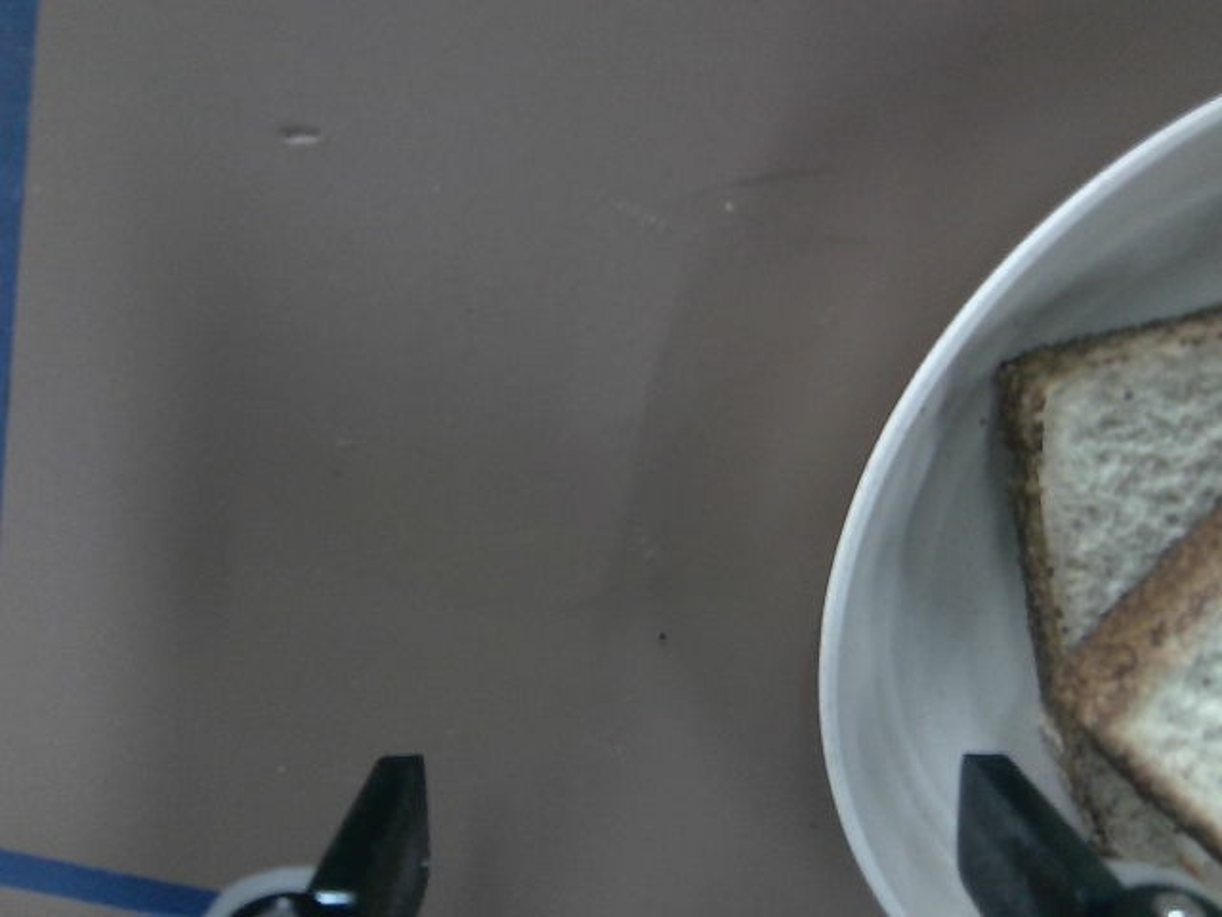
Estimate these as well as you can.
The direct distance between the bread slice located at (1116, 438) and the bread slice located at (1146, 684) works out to 1.6 inches.
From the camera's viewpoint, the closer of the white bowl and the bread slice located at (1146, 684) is the bread slice.
